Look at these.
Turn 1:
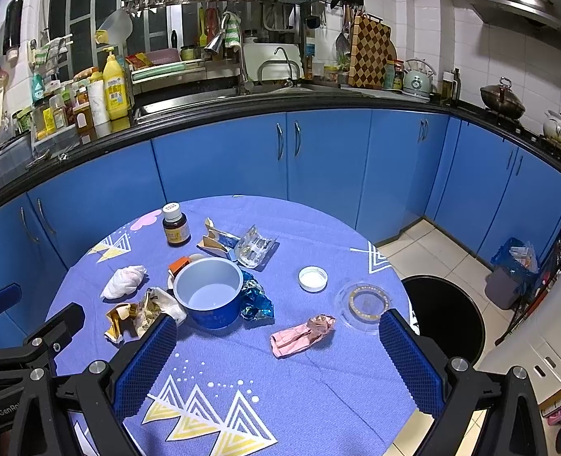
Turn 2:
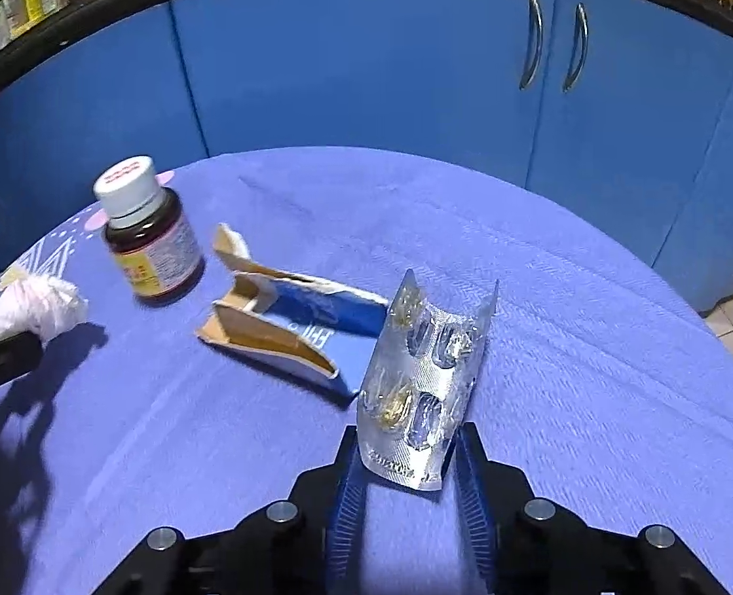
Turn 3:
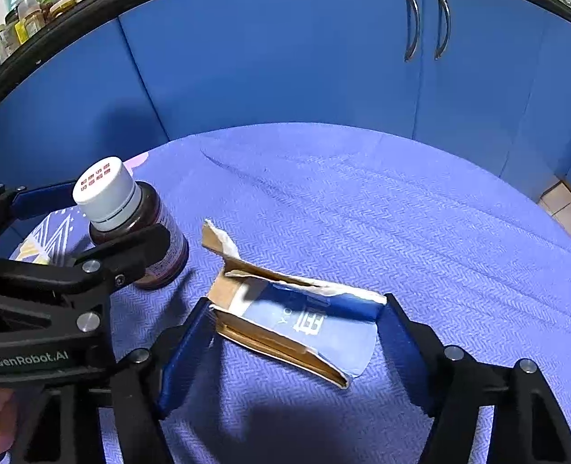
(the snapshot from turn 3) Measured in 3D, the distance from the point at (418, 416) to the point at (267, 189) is 15.7 centimetres.
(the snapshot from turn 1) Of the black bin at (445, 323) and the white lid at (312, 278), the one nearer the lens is the white lid.
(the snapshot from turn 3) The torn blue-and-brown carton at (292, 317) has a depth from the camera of 12.2 centimetres.
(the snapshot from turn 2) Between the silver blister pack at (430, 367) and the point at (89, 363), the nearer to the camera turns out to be the silver blister pack at (430, 367).
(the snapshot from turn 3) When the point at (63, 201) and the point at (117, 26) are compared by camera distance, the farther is the point at (117, 26).
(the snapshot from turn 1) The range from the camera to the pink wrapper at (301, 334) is 27.5 centimetres.
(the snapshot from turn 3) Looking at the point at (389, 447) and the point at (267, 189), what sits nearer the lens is the point at (389, 447).
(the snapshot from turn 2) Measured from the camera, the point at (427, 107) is 38.9 centimetres away.
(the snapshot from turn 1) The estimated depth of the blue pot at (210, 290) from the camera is 32.5 centimetres.
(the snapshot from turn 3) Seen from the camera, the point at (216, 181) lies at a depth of 19.5 centimetres.
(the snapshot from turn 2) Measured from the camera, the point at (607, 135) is 43.5 centimetres away.
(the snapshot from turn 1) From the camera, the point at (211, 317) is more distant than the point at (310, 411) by 6.2 centimetres.
